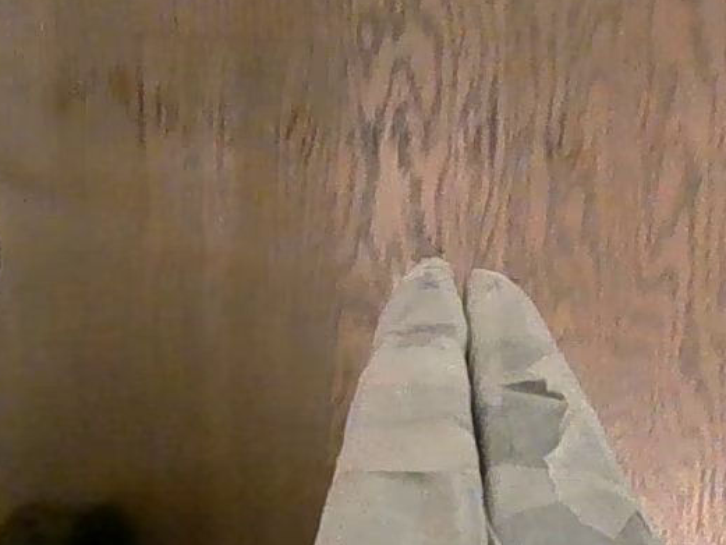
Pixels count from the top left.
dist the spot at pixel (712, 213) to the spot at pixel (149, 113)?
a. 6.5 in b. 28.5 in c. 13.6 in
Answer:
c
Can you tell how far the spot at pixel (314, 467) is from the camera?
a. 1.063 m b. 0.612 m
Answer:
b
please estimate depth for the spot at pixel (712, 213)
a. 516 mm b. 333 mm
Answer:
a
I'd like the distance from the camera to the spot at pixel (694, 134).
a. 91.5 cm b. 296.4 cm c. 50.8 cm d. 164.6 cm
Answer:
c
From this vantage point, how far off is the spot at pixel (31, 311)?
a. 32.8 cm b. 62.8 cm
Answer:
b
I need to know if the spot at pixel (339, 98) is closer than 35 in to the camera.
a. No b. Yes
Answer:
b
